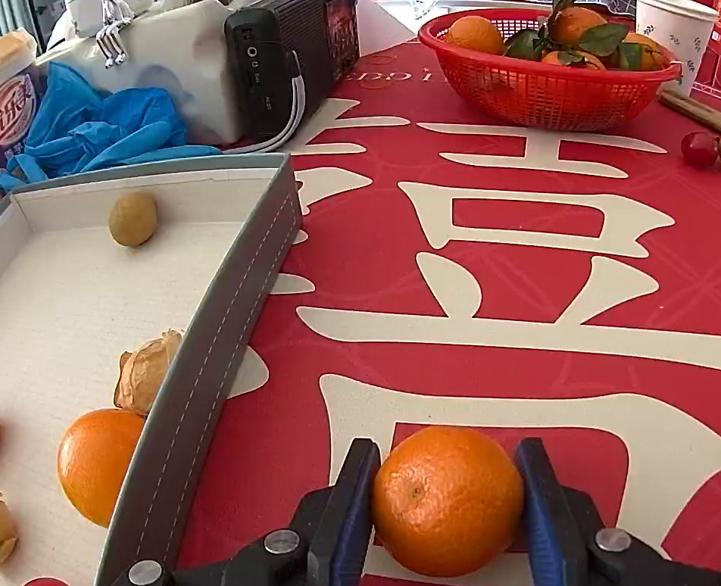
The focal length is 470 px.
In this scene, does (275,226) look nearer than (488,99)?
Yes

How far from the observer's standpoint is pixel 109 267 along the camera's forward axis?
0.209 metres

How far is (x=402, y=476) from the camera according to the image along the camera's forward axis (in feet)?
0.307

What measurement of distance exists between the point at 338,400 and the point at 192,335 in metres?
0.049

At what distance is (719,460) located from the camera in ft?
0.339

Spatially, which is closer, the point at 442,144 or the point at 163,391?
the point at 163,391

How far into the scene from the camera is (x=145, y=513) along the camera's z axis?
0.330ft

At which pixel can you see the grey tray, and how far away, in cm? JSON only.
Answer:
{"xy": [214, 351], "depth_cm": 14.3}

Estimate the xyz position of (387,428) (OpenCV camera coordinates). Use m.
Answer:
(0.007, 0.040, 0.134)

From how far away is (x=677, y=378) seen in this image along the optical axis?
12.6 cm

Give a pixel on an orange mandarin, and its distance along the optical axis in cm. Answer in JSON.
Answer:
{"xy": [447, 500], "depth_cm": 8.6}

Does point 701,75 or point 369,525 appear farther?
point 701,75

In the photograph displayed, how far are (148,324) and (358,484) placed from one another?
0.123 m

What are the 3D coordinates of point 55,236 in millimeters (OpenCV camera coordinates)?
(-190, -39, 241)

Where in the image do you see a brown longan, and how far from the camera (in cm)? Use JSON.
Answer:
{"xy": [132, 219], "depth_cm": 20.4}

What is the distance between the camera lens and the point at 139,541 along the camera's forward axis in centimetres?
9.7

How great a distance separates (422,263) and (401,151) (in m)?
0.095

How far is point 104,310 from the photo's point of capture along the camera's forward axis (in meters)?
0.187

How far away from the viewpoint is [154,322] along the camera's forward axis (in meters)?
0.177

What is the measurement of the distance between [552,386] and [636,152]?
179 millimetres
